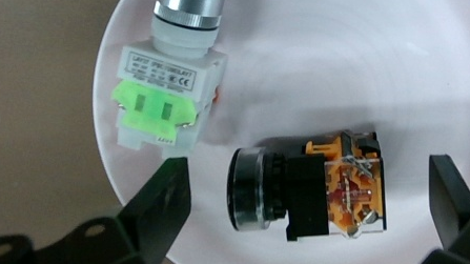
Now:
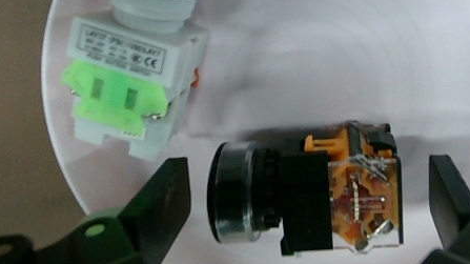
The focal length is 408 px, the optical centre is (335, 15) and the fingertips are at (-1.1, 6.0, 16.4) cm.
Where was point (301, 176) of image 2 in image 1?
[303, 174]
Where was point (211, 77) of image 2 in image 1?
[229, 93]
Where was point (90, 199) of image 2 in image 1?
[126, 194]
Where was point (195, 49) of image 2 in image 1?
[216, 71]
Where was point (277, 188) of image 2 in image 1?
[283, 184]
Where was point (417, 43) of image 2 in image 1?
[397, 63]
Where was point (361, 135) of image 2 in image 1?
[352, 141]
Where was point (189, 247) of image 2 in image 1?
[212, 236]
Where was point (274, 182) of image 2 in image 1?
[281, 179]
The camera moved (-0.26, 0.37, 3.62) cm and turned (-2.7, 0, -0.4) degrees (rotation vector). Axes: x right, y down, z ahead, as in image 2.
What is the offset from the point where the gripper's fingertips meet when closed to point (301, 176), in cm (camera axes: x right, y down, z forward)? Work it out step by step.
Match in image 1: (303, 174)
Lens distortion: small
With the camera's turn undone = (303, 174) rotated by (2.7, 0, 0.4) degrees = (303, 152)
Parallax in y = 152 - 176 = -24 px
Pixels from centre = 152 - 15 = 137 px
Depth = (focal length * move down - pixels from centre * move ahead) / parallax = (408 * 0.37 - 137 * 3.62) / (-24) = (150.96 - 495.94) / (-24) = -344.98 / (-24) = 14.4 cm
Right of the camera = (x - centre x) * depth / focal length = (301 - 335) * 14.4 / 408 = -1.2 cm
Down from the camera = (y - centre y) * depth / focal length = (176 - 15) * 14.4 / 408 = 5.7 cm
Offset = (right, down, depth) - fingertips = (-1.2, 5.7, 14.4) - (-1.1, 6.0, 16.4) = (-0.1, -0.3, -2.0) cm
Would closing now pinch that exact spot? yes
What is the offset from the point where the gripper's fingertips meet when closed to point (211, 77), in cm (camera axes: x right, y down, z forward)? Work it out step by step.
Match in image 1: (229, 93)
Lens distortion: small
With the camera's turn undone = (229, 93) rotated by (2.7, 0, 0.4) degrees = (229, 73)
Parallax in x = 229 - 211 = 18 px
Pixels from centre = 229 - 335 = -106 px
Depth = (focal length * move right - pixels from centre * move ahead) / parallax = (408 * (-0.26) - (-106) * 3.62) / 18 = (-106.08 - (-383.72)) / 18 = 277.64 / 18 = 15.4 cm
Right of the camera = (x - centre x) * depth / focal length = (211 - 335) * 15.4 / 408 = -4.7 cm
Down from the camera = (y - centre y) * depth / focal length = (77 - 15) * 15.4 / 408 = 2.3 cm
Offset = (right, down, depth) - fingertips = (-4.7, 2.3, 15.4) - (-1.1, 6.0, 16.4) = (-3.6, -3.7, -1.0) cm
Would closing now pinch that exact spot? no
